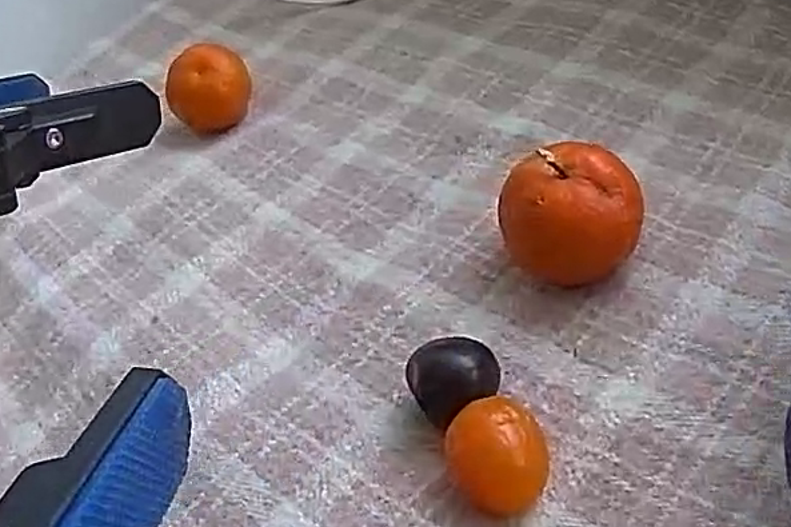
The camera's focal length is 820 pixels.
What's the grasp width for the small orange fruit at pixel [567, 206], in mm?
That'd be about 41 mm.
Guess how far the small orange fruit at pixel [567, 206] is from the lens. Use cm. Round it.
22 cm from the camera.
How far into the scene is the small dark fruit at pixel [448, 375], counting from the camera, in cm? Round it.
It's about 20 cm away.
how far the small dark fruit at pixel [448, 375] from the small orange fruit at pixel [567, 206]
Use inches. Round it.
Approximately 2 in.
